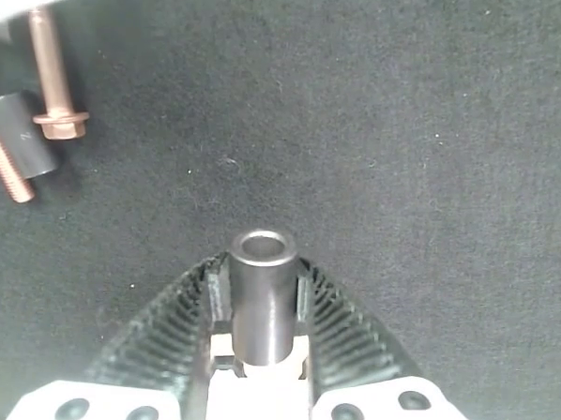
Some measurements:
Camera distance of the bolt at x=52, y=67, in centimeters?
~17.2 cm.
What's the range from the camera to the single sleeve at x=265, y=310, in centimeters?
~11.9 cm.
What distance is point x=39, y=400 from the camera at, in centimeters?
~7.3 cm.
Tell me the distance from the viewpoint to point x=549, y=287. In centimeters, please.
~21.4 cm.
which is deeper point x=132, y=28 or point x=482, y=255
Point x=482, y=255.
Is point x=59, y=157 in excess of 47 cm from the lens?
No.
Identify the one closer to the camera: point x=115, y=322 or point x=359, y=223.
Point x=359, y=223.
